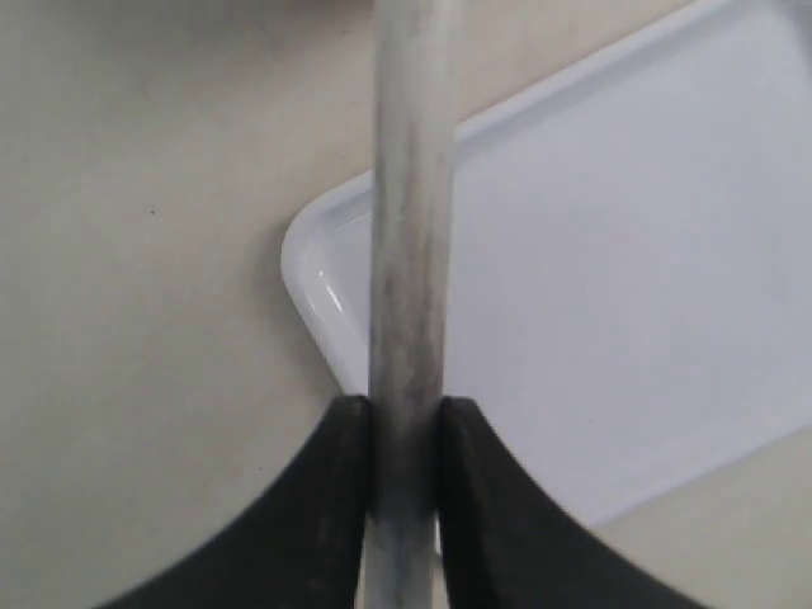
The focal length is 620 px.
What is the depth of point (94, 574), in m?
0.299
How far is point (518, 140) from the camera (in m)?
0.268
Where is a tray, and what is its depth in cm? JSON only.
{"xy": [629, 307], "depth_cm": 28.3}
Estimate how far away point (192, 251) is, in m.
0.271
